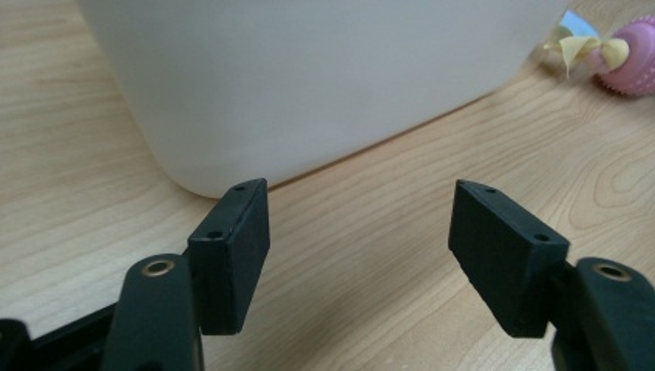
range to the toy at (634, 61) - 243 mm
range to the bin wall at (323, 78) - 126 mm
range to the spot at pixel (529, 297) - 72 mm
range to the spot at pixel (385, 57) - 137 mm
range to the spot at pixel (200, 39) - 93 mm
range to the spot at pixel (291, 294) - 149 mm
